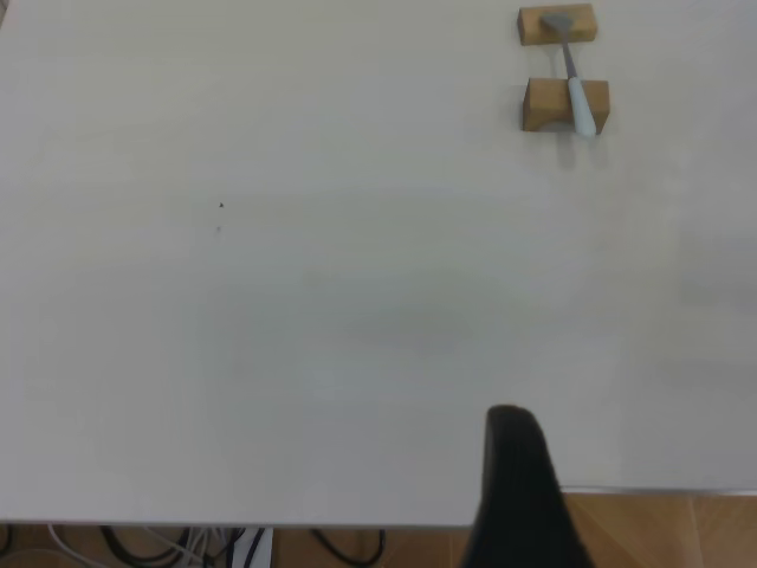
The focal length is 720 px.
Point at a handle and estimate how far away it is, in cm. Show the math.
Pixel: (582, 113)
Edge pixels: (577, 77), (587, 136)
Size in the image = √((587 - 577)² + (136 - 77)²) = 60 px
Physical size ≈ 4.6 cm
Depth = focal length · physical size / size in the image = 720 · 4.6 / 60 = 55.2 cm
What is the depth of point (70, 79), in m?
0.620
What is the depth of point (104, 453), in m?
0.474
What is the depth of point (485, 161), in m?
0.567
